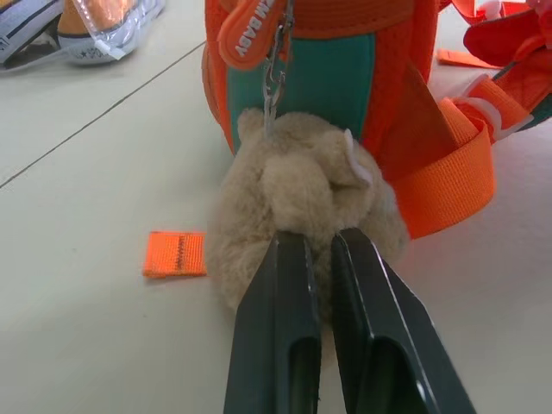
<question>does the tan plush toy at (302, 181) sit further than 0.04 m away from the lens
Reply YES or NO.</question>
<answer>YES.</answer>
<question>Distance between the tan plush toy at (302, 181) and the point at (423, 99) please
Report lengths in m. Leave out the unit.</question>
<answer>0.065</answer>
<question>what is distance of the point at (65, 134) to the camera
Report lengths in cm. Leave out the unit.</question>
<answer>24.1</answer>
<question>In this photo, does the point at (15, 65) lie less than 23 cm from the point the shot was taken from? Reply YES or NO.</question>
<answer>NO.</answer>
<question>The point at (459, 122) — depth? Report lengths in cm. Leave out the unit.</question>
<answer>13.5</answer>
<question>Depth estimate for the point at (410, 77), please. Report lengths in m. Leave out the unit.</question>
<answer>0.115</answer>
